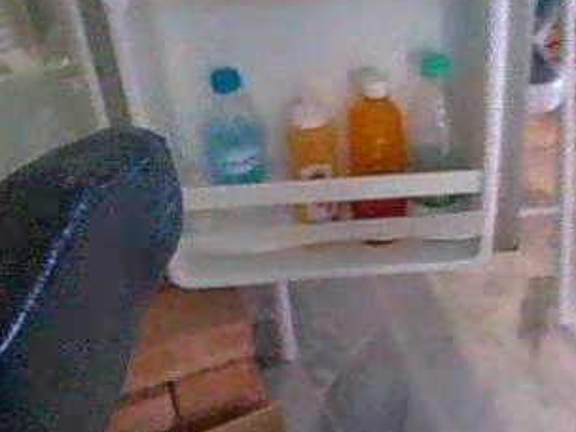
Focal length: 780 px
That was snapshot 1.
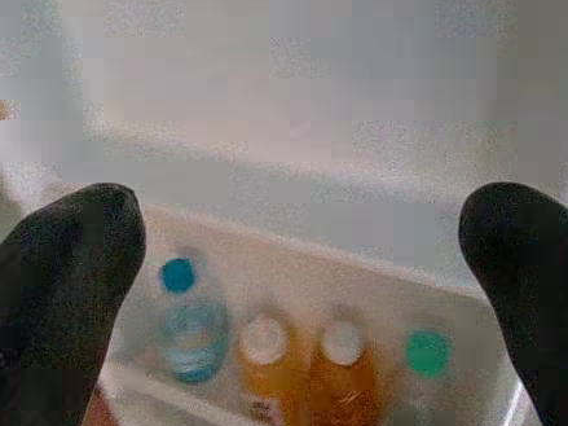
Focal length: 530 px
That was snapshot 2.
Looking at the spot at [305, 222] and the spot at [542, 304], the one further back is the spot at [305, 222].
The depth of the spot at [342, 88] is 0.268 m.
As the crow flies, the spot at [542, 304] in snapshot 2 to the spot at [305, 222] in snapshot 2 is 0.205 m.
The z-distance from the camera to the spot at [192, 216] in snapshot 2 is 0.302 m.
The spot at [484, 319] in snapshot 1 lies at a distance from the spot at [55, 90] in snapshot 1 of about 0.696 m.
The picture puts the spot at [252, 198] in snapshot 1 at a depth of 0.778 m.
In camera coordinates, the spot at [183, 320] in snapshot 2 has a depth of 0.444 m.
